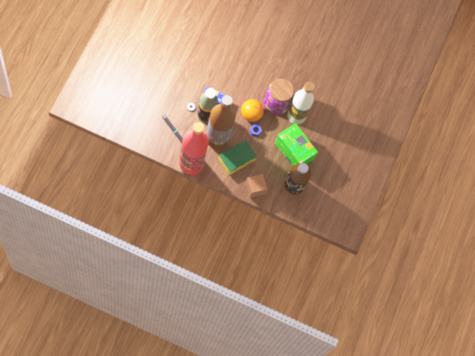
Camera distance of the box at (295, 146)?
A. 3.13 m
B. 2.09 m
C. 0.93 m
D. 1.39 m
A.
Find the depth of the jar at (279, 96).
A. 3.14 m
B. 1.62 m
A.
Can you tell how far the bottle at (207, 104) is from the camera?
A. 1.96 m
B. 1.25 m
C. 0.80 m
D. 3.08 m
D.
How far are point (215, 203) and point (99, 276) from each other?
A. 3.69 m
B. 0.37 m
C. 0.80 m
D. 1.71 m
C.
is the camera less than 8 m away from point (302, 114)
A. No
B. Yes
B.
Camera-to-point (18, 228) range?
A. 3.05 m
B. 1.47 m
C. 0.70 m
A.
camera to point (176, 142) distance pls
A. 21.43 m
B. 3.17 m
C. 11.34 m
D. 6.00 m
B.
